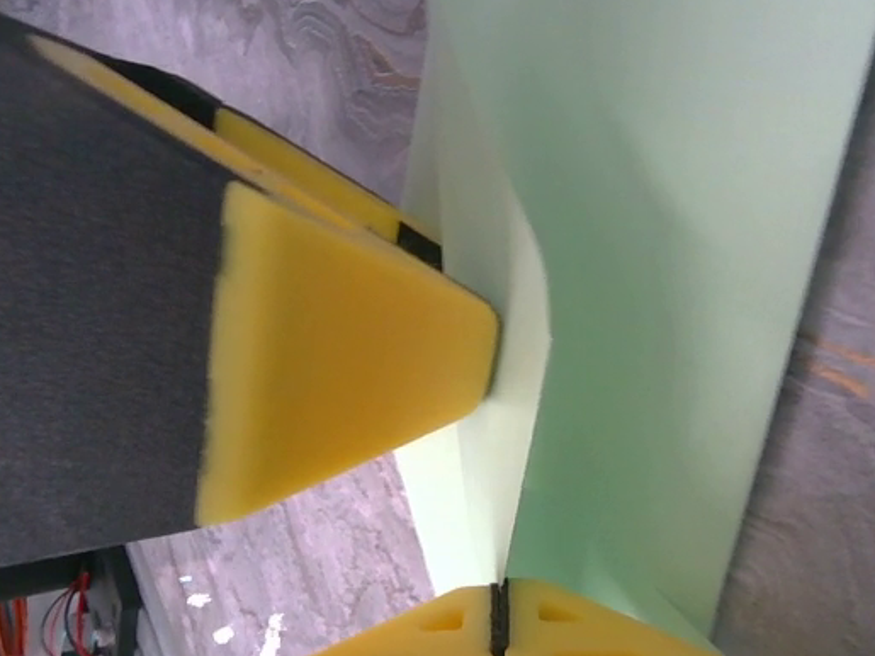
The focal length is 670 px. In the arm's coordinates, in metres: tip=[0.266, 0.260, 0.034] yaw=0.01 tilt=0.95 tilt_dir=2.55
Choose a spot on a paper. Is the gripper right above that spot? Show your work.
Paper: pixel (677, 213)
Spot straight below the gripper: (600, 585)
Offset right in the picture ≈ 0.018 m
Offset up in the picture ≈ 0.056 m
Picture right, in the arm's axes = (cos(yaw), sin(yaw)) = (cos(0.01), sin(0.01)) = (1.000, 0.010)
Picture up, in the arm's axes = (-sin(yaw), cos(yaw)) = (-0.010, 1.000)
Move = offset right × picture right + offset up × picture up = 0.018 × (1.000, 0.010) + 0.056 × (-0.010, 1.000) = (0.017, 0.056) m
New position = tip + move = (0.266, 0.260) + (0.017, 0.056) = (0.283, 0.316) m
Distance to move = √(0.017² + 0.056²) = 0.059 m
Lined up (within 0.02 m)? 0.059 ≥ 0.02, so no
